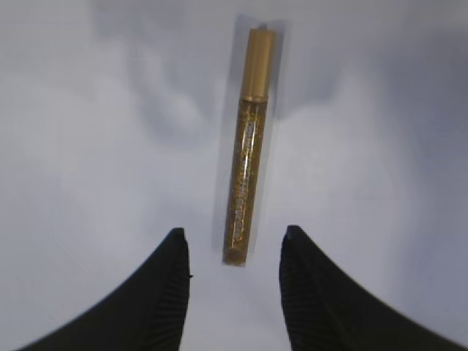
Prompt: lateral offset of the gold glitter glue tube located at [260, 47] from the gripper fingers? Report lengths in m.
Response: Something like 0.015 m to the right.

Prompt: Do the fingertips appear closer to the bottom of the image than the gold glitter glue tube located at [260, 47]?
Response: Yes.

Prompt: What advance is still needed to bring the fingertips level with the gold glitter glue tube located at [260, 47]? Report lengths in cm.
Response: 7.1 cm.

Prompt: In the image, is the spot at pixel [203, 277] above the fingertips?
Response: No.

